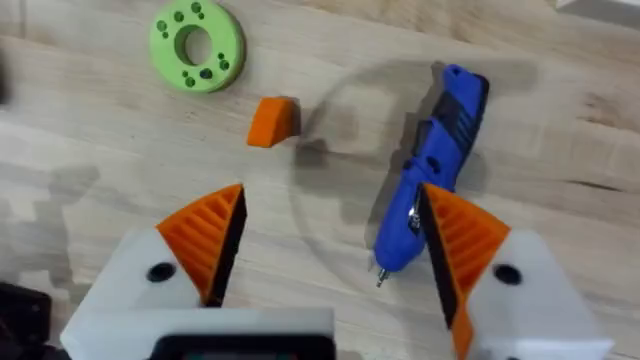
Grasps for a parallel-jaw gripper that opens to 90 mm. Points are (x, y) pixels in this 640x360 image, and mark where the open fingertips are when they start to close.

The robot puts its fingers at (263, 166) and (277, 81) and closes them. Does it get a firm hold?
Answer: Yes

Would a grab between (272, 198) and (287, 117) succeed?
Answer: No

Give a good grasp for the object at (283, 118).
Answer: [[236, 120], [302, 125]]

